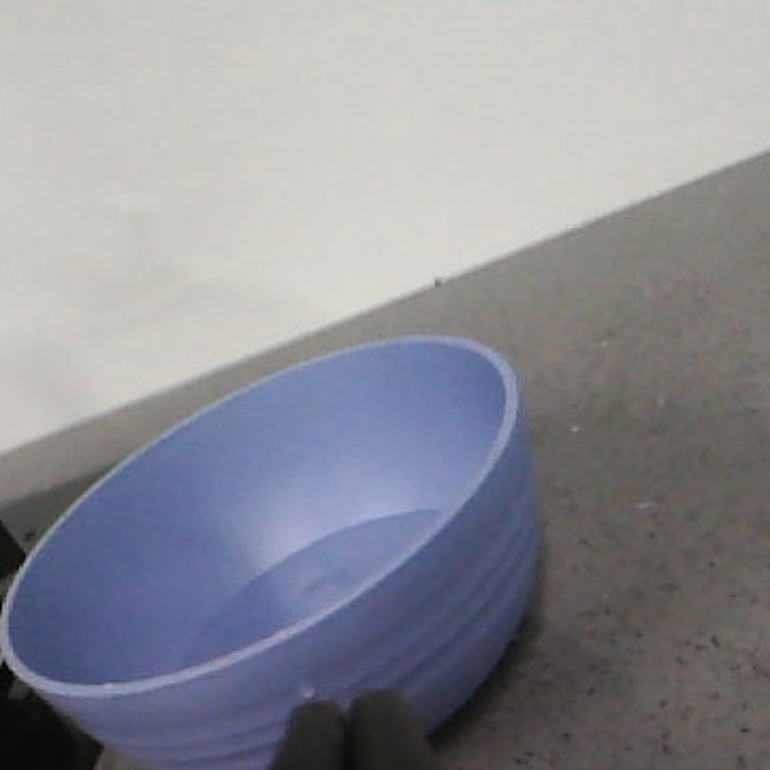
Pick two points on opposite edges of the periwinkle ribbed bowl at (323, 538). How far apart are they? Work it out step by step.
Actual size ≈ 13.3 cm
Edge pixels: (8, 658), (535, 493)
Size in the image = sqrt((535 - 8)^2 + (658 - 493)^2) = 552 px
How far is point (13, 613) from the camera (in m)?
0.277
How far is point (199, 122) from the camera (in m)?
0.545
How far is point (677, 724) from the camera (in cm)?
24.3
